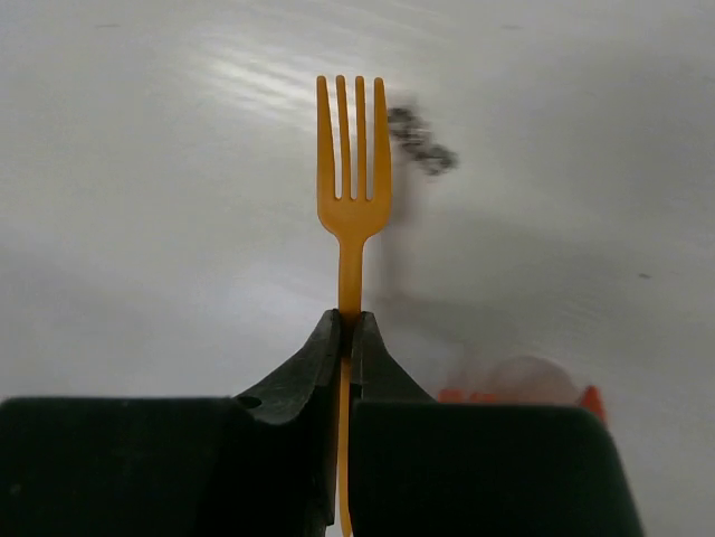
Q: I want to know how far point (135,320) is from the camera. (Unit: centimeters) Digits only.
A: 19.8
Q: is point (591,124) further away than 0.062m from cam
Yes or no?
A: Yes
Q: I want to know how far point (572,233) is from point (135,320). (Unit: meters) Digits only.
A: 0.186
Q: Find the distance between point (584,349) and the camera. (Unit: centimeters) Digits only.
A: 15.6
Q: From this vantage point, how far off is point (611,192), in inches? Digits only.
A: 5.5
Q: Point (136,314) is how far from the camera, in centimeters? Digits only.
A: 19.8
